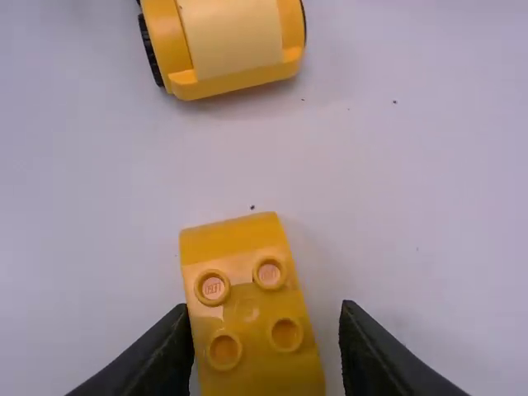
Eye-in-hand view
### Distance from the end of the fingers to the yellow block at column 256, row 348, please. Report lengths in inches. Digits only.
0.5

